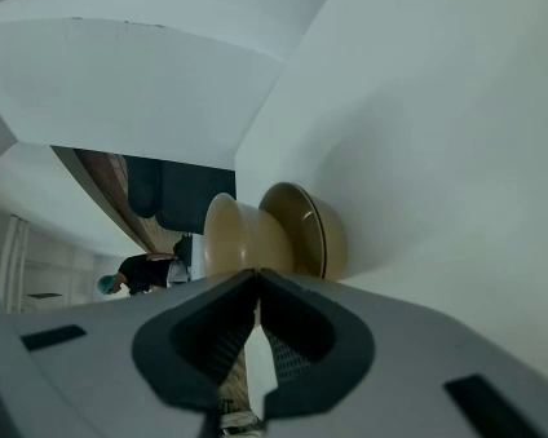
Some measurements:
Tell me the distance from the camera to the surface at (335, 7). Use cm. Round it. Number only.
Answer:
15
Tell me the distance from the camera to the surface at (244, 16). Use cm. Round it. Number only.
Answer:
18
Tell me the distance from the camera to the surface at (149, 49). Use cm. Round it. Number only.
Answer:
19
Tell me the distance from the camera to the surface at (297, 100). Use cm. Round it. Number only.
Answer:
24
Tell me the distance from the camera to the surface at (217, 145). Use cm. Round it. Number only.
Answer:
47
